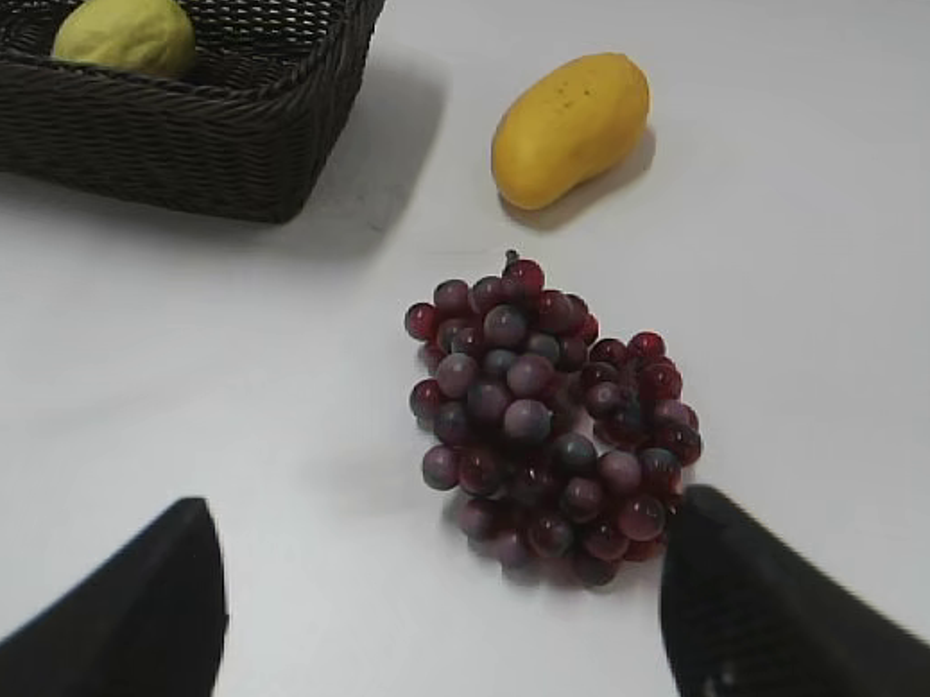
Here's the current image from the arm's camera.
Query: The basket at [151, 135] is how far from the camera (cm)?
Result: 43.7
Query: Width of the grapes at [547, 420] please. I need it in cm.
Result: 11.3
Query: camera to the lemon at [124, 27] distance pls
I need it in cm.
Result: 49.7
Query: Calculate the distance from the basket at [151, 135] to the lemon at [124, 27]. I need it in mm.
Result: 103
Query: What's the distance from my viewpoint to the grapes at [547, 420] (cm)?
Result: 33.2
